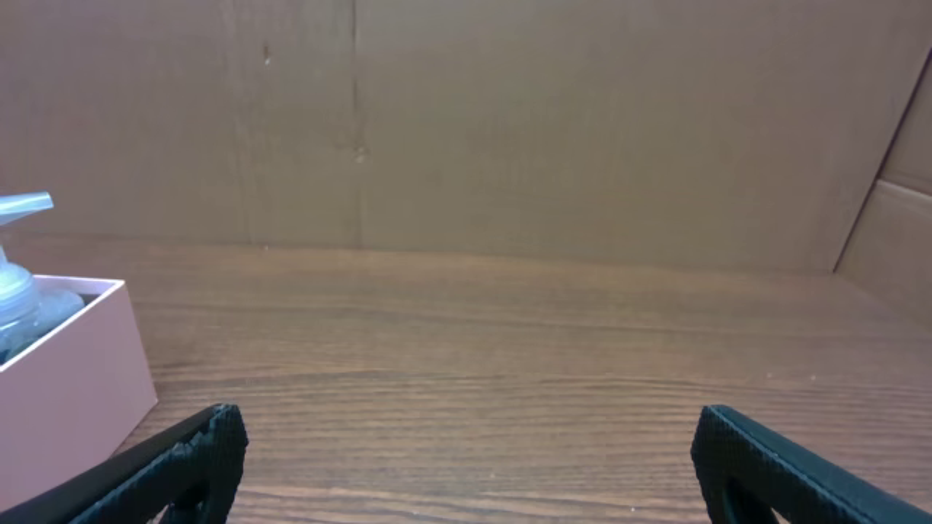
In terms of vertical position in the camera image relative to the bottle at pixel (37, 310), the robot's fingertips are further down.
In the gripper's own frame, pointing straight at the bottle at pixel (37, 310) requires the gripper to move down.
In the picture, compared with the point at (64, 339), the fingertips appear lower.
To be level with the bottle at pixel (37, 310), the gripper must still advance 16.4 centimeters.
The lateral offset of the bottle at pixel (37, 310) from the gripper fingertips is 25.1 centimeters left.
